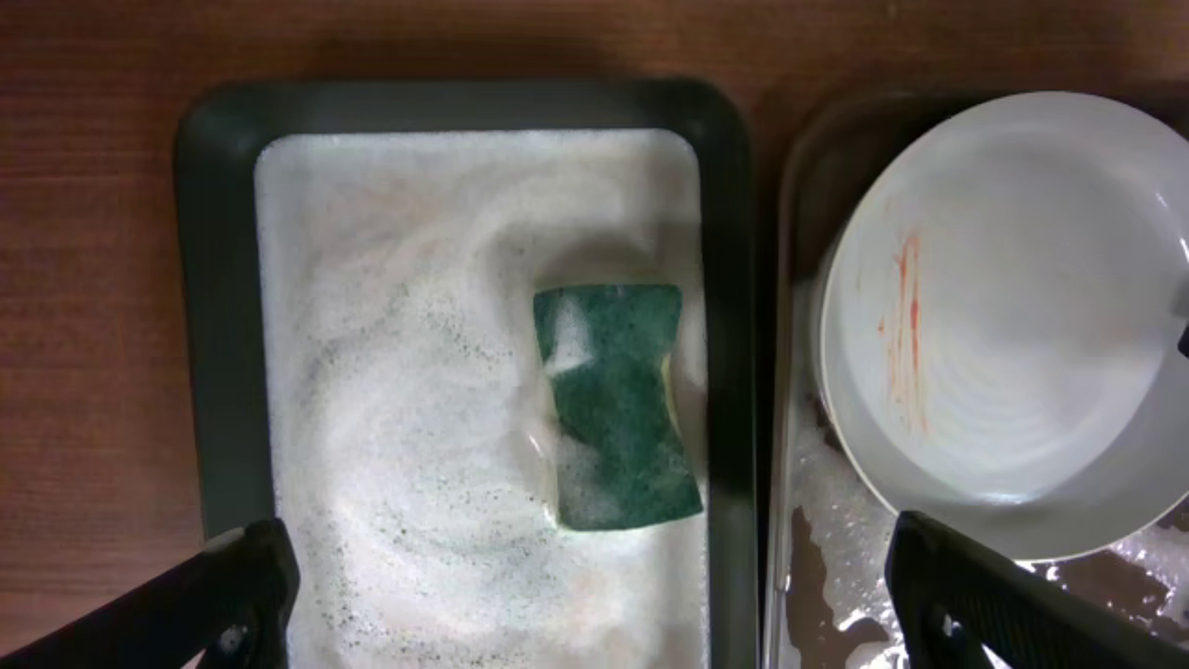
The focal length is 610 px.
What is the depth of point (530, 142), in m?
0.237
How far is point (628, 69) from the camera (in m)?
0.242
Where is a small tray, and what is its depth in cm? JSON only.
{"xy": [864, 129], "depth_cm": 24.8}
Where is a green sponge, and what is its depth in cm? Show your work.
Position in the image: (604, 324)
Opposite edges: (605, 287), (629, 527)
Size in the image = sqrt((629 - 605)**2 + (527 - 287)**2) = 241 px
Real size ~ 8.8 cm
Distance = focal length * real size / size in the image = 610 * 8.8 / 241 = 22.3 cm
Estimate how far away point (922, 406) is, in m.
0.258
